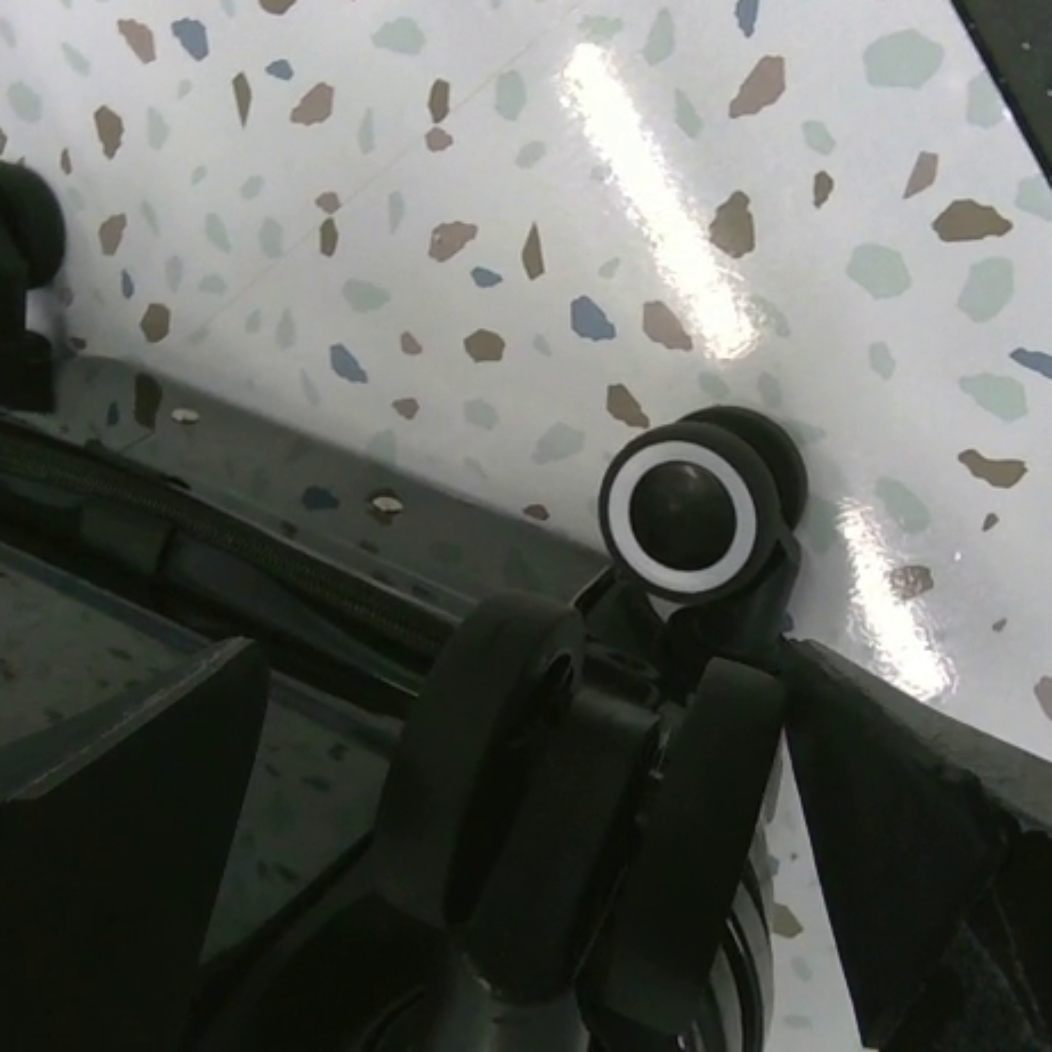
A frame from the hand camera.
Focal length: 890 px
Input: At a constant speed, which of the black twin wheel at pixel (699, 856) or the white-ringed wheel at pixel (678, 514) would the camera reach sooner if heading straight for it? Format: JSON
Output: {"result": "the black twin wheel"}
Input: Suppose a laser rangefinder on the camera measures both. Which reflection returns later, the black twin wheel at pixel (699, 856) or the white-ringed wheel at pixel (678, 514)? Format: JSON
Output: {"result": "the white-ringed wheel"}
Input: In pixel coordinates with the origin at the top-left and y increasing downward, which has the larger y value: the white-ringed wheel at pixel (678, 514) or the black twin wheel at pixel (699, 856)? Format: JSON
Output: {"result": "the black twin wheel"}
